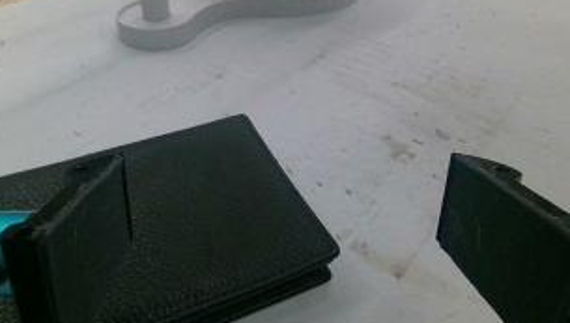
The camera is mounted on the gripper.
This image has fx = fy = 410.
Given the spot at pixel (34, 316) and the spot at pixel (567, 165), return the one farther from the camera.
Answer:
the spot at pixel (567, 165)
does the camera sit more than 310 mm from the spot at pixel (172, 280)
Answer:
nope
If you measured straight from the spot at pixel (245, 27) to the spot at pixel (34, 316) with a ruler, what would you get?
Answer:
286 mm
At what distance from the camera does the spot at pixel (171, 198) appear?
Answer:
164 mm
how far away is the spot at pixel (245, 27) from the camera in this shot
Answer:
319 mm
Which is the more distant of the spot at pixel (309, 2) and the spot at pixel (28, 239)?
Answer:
the spot at pixel (309, 2)
